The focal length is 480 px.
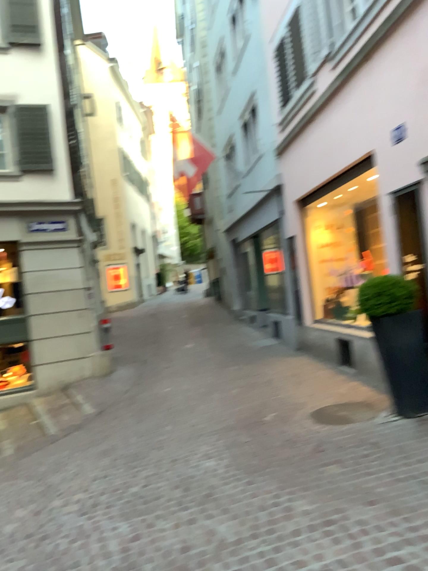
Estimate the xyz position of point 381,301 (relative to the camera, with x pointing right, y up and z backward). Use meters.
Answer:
(1.59, -0.21, -4.52)

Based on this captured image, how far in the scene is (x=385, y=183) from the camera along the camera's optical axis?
453cm

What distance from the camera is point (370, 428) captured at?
4387 millimetres

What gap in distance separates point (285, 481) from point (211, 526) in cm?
70

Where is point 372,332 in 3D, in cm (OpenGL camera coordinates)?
(155, -52, -466)

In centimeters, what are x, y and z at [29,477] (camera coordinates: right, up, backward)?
(-187, -201, -485)

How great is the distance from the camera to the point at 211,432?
16.3ft

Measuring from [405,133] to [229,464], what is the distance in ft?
10.7

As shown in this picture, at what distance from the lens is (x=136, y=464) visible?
455 cm

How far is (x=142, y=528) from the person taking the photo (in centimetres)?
329

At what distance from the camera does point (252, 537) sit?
288cm

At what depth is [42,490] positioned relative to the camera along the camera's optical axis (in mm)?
4418

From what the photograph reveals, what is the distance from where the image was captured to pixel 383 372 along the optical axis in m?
4.62

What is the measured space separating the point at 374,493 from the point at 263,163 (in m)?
2.71

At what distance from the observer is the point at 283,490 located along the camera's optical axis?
340 centimetres
